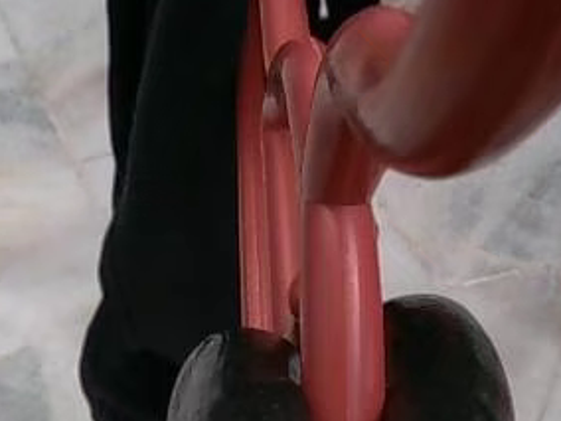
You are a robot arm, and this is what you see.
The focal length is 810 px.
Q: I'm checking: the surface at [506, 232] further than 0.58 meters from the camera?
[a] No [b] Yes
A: [b]
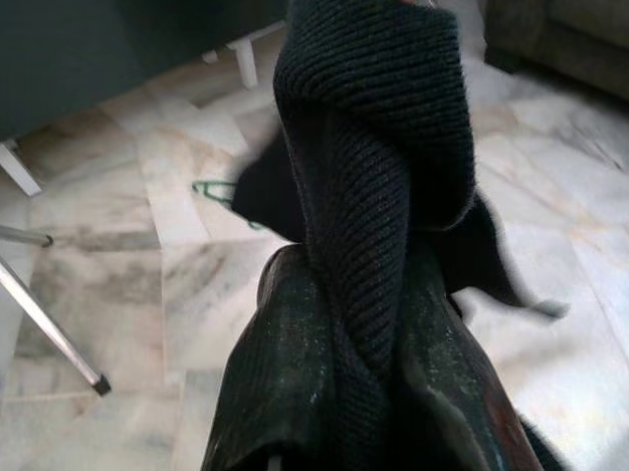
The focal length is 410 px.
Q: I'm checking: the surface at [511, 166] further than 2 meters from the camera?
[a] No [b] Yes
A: [a]
